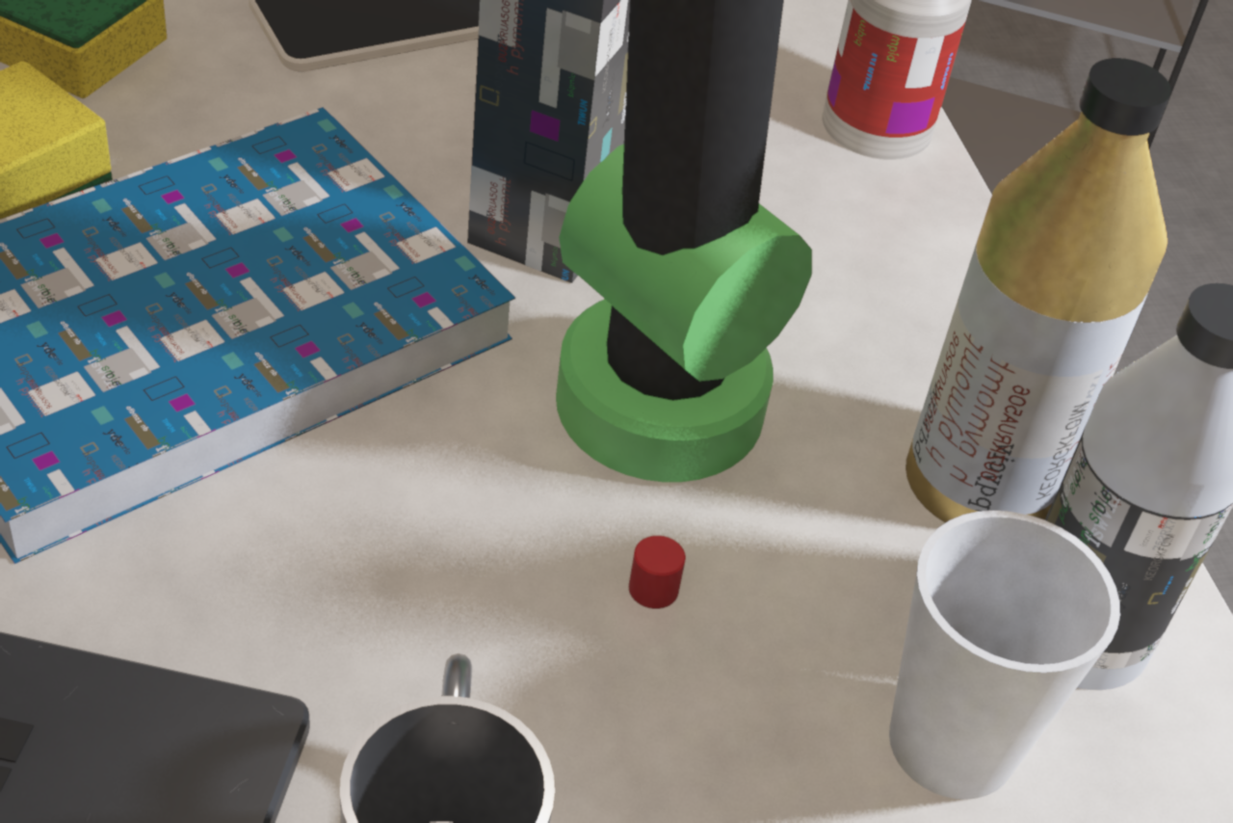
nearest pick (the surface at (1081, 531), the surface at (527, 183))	the surface at (1081, 531)
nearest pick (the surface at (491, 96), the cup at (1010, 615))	the cup at (1010, 615)
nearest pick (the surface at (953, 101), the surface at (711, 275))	the surface at (711, 275)
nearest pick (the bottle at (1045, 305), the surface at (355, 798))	the surface at (355, 798)
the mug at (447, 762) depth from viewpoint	616 mm
